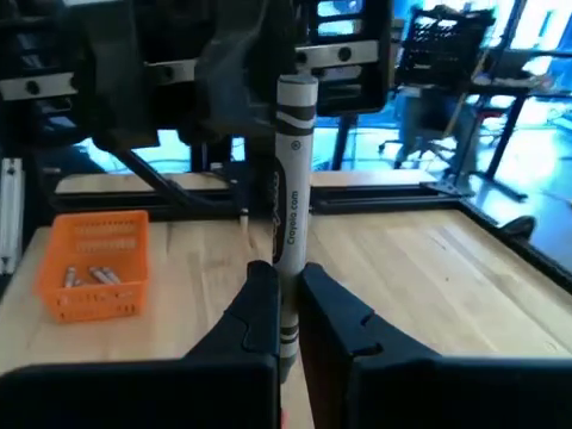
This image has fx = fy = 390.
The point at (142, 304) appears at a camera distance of 41.5 cm.
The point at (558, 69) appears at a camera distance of 441.5 cm.
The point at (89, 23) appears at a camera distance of 14.5 cm.
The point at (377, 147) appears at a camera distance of 359.8 cm.
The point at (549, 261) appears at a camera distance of 60.2 cm.
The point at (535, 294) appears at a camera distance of 54.9 cm.
